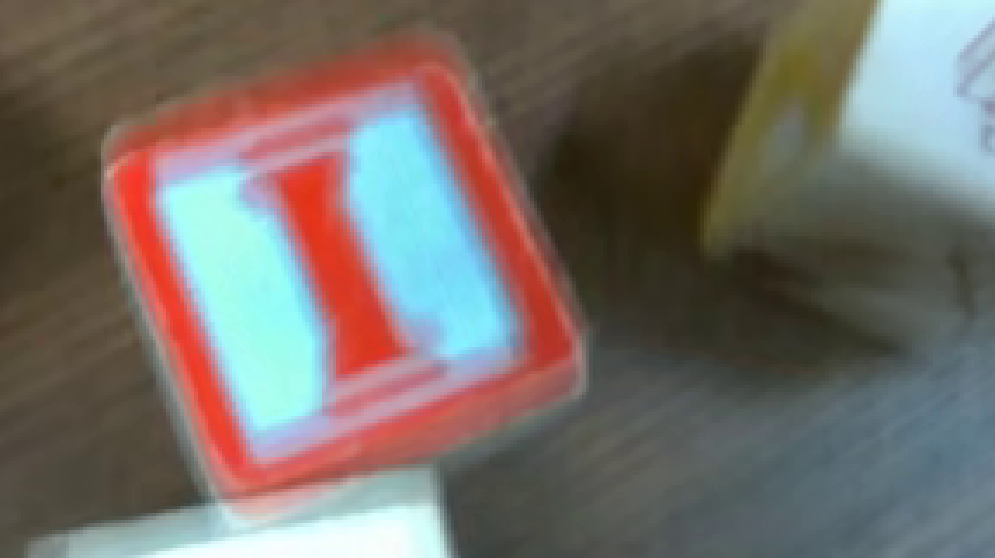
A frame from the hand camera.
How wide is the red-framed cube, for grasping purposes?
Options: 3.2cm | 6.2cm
3.2cm

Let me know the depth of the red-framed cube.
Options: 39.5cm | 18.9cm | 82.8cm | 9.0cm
9.0cm

